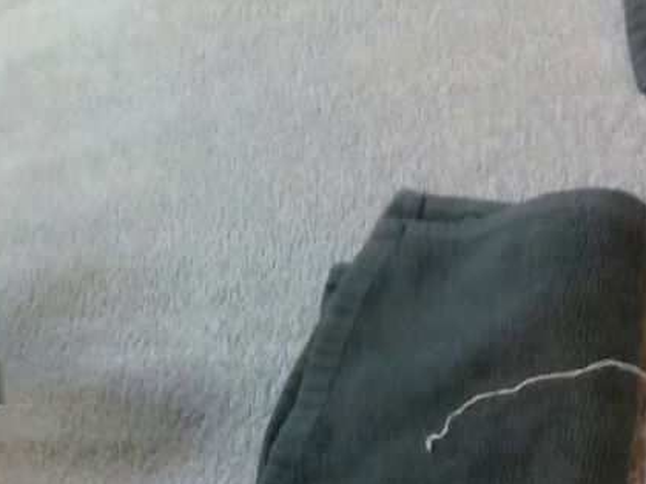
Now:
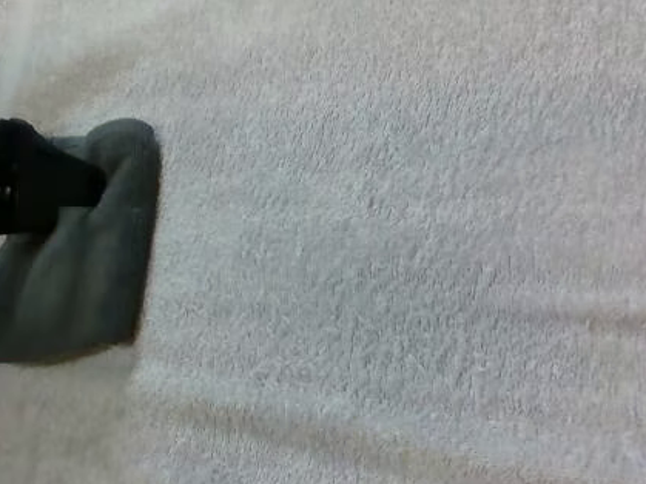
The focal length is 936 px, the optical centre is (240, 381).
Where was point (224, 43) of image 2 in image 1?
[82, 196]
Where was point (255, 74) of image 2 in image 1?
[112, 224]
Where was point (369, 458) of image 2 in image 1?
out of view
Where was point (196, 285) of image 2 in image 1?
[61, 426]
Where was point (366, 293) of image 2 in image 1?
[226, 428]
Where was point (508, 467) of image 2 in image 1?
out of view
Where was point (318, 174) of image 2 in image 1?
[176, 316]
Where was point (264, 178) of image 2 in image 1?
[124, 320]
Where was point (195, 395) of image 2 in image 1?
out of view
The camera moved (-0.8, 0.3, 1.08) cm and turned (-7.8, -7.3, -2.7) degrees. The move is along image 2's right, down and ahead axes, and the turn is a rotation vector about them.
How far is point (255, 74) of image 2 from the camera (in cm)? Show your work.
Match in image 1: (112, 224)
Lens distortion: small
With the camera's turn undone = (112, 224) rotated by (7.8, 7.3, 2.7) degrees = (241, 88)
Parallax in x = 241 - 255 = -14 px
Pixels from centre = 241 - 240 = 1 px
Depth = (focal length · move right - pixels from centre · move ahead) / parallax = (936 · (-0.8) - 1 · 1.08) / (-14) = (-748.8 - 1.08) / (-14) = -749.88 / (-14) = 53.6 cm
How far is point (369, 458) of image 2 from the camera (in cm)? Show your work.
Match in image 1: out of view, so can't triangulate
Depth ≈ 41.5 cm
